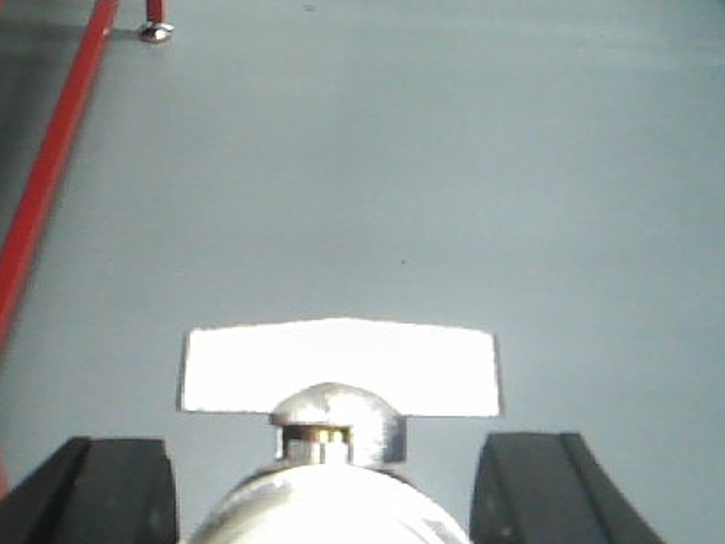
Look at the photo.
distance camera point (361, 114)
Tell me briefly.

The estimated depth of point (361, 114) from the camera is 2.000m.

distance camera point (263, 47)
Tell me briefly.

The estimated depth of point (263, 47) from the camera is 2.164m.

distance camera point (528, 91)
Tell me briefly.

The estimated depth of point (528, 91) from the camera is 2.137m.

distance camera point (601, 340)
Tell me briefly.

The estimated depth of point (601, 340) from the camera is 1.579m.

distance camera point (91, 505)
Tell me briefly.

The estimated depth of point (91, 505) from the camera is 0.103m.

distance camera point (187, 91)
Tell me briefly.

The estimated depth of point (187, 91) from the camera is 1.998m.

